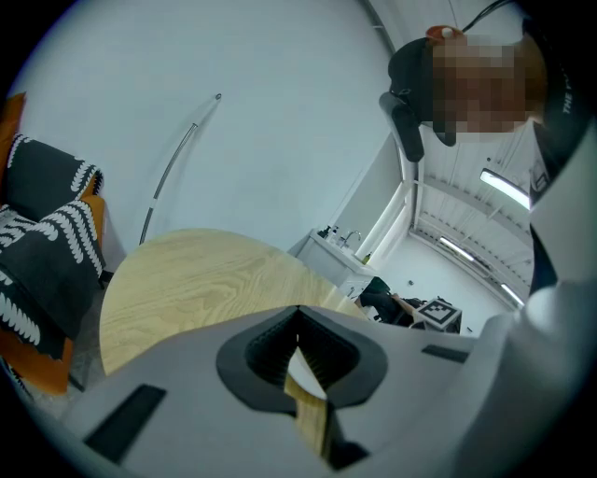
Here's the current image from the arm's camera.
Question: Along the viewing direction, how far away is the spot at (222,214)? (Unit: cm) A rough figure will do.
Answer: 67

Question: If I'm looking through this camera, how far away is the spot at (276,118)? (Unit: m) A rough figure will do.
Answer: 0.57

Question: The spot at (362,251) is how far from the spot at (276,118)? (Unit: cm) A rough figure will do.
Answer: 242

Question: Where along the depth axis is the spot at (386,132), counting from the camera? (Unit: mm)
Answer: 1066

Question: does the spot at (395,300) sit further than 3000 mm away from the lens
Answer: No.

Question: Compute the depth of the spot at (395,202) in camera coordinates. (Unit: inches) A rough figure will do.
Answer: 89

